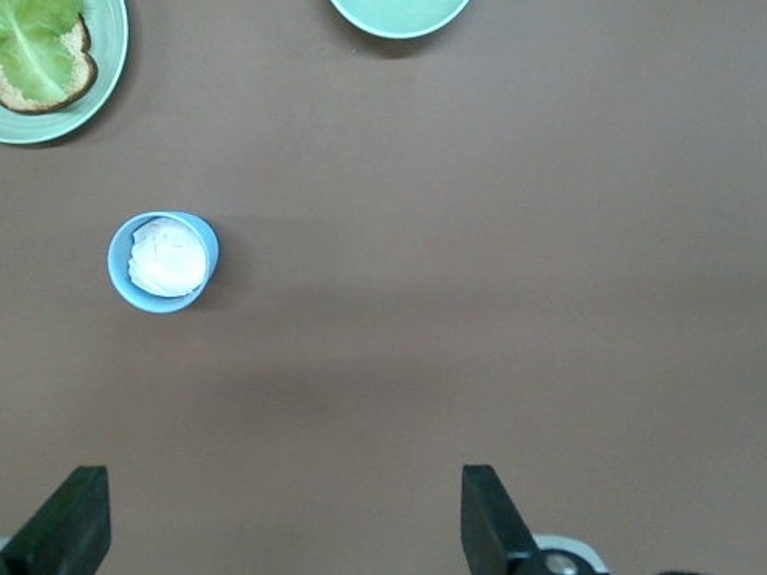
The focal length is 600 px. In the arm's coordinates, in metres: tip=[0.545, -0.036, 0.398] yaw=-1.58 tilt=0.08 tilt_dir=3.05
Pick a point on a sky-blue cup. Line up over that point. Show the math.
Sky-blue cup: at (119, 254)
Spot straight below the gripper: (316, 247)
Error right in the image ≈ -0.154 m
Error up in the image ≈ 0.013 m
Image right, in the arm's axes = (cos(yaw), sin(yaw)) = (cos(-1.58), sin(-1.58)) = (-0.009, -1.000)
Image up, in the arm's axes = (-sin(yaw), cos(yaw)) = (1.000, -0.009)
Move = error right * image right + error up * image up = -0.154 * (-0.009, -1.000) + 0.013 * (1.000, -0.009) = (0.014, 0.154) m
New position = tip + move = (0.545, -0.036) + (0.014, 0.154) = (0.559, 0.118) m
Distance to move = sqrt(0.014^2 + 0.154^2) = 0.155 m
Already lined up (within 0.02 m)? 0.155 >= 0.02, so no
